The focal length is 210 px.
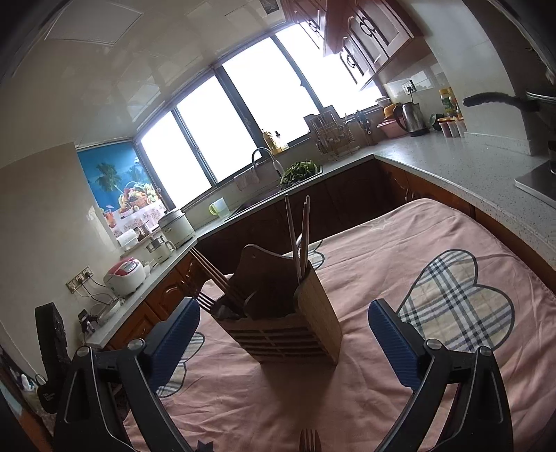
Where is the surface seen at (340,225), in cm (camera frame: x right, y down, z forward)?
(37.8, -8.4, 137.8)

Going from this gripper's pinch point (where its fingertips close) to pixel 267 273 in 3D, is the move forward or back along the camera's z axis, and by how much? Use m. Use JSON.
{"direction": "forward", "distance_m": 0.157}

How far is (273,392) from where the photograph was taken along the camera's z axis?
25.4 cm

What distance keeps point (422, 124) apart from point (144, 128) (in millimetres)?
2771

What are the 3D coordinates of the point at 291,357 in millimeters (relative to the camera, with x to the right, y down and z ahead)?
(13, 173, 278)

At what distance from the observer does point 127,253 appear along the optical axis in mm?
1472

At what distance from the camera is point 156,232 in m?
1.678

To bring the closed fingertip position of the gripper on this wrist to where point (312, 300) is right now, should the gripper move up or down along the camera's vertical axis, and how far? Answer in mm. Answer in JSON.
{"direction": "down", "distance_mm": 36}

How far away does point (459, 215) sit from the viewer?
34.8cm

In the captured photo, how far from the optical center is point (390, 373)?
0.197m

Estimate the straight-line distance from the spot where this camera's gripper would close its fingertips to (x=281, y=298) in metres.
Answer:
0.155

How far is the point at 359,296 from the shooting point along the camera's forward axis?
34.7 centimetres

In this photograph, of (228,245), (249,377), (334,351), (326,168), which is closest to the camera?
(334,351)

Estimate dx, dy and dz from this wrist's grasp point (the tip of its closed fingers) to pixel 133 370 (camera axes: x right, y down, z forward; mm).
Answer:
(-53, 9, -79)

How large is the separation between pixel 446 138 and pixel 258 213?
122.4 cm

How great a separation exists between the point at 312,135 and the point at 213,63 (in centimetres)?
137.3

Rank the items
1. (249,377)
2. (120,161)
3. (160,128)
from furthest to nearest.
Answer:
(160,128), (120,161), (249,377)

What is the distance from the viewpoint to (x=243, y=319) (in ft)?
0.855

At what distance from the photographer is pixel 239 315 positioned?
30.1cm

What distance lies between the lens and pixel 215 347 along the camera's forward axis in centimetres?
40.3

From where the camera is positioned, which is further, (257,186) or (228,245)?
(257,186)

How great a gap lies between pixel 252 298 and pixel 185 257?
136.4 cm

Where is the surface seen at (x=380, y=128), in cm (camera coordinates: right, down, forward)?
(75.5, -85.3, 137.3)

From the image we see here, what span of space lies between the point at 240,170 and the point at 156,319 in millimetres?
1569

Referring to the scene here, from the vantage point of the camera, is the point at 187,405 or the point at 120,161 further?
the point at 120,161

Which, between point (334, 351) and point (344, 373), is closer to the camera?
point (344, 373)

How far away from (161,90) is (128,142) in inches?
32.52
